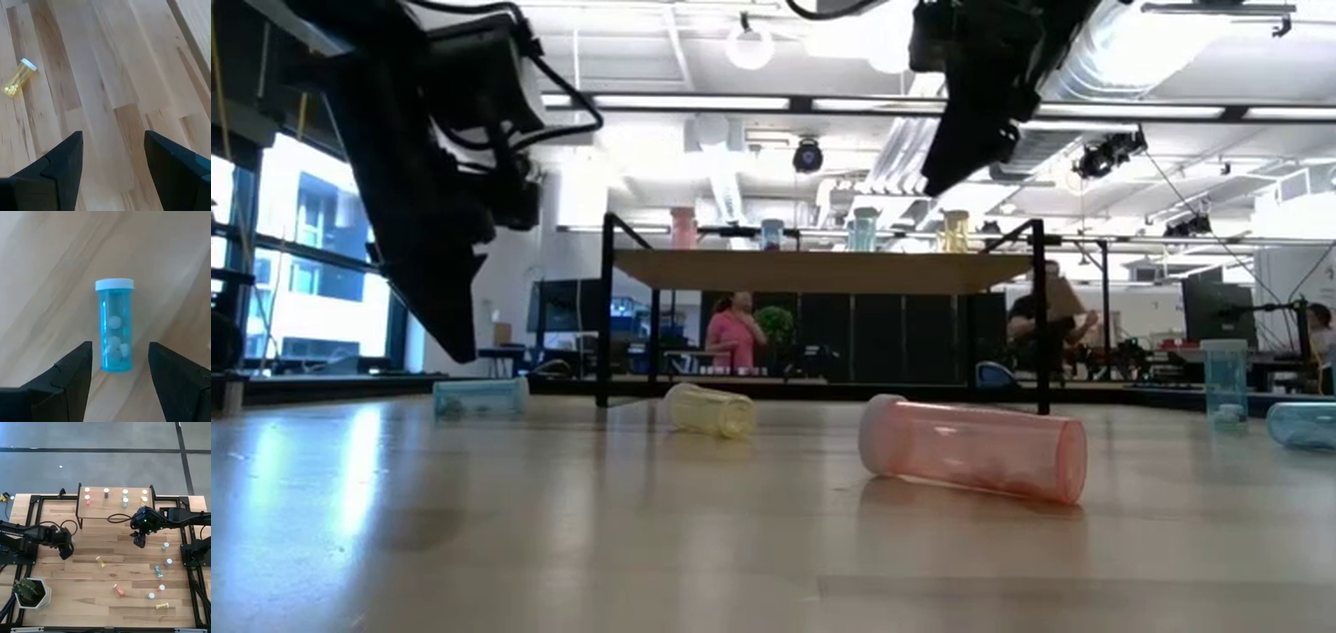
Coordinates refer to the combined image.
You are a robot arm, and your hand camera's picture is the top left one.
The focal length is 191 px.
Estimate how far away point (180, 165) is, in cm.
6.8
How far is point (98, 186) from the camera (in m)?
0.270
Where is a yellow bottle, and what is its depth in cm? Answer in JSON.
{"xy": [19, 76], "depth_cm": 31.3}
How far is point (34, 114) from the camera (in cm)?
30.0
